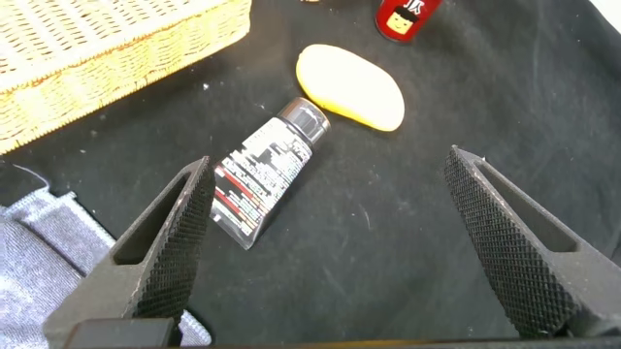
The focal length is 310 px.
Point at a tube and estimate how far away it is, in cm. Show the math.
Pixel: (259, 169)
Edges: (221, 226), (303, 99)
Span in pixels = √((303 − 221)² + (226 − 99)²) = 151 px
Real span ≈ 13.0 cm
Depth = focal length × real span / span in pixels = 310 × 13.0 / 151 = 26.7 cm
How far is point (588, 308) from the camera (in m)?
0.06
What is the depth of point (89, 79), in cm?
23.7
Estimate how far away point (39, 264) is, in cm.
20.2
